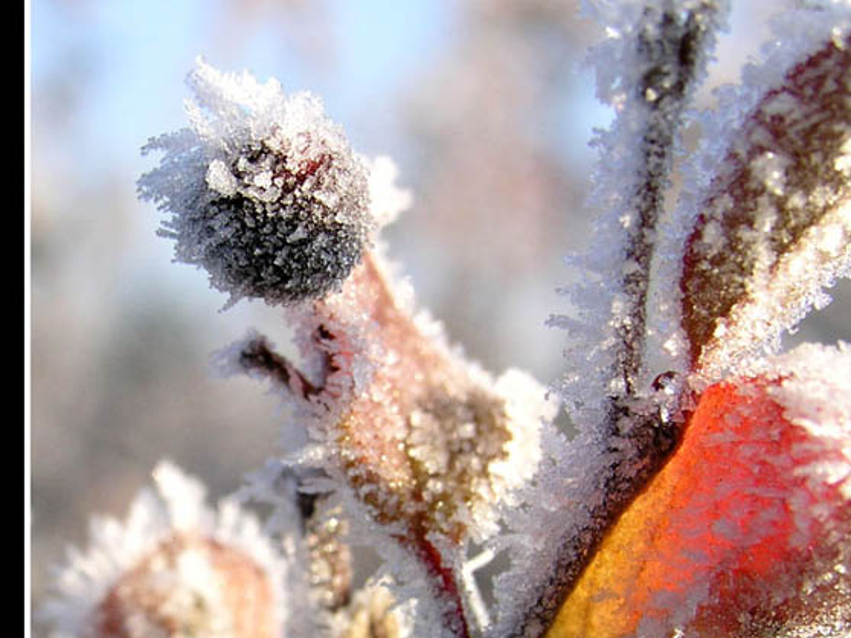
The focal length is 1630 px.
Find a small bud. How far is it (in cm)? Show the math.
Position in the image: (261, 191)
Edges: (188, 78), (334, 289)
Span in pixels = √((334 - 188)² + (289 - 78)²) = 257 px
Actual span ≈ 1.1 cm
Depth = focal length · actual span / span in pixels = 1630 · 1.1 / 257 = 7.0 cm
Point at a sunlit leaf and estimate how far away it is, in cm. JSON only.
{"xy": [740, 556], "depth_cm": 7.1}
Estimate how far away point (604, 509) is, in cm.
7.1
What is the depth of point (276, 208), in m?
0.07
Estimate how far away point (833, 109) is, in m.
0.06
